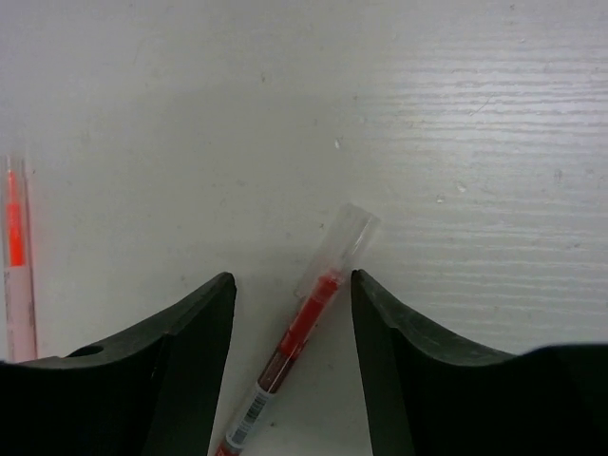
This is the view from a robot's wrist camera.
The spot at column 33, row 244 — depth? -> Roughly 179 mm
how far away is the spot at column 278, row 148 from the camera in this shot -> Roughly 154 mm
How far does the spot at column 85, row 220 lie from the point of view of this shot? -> Roughly 173 mm
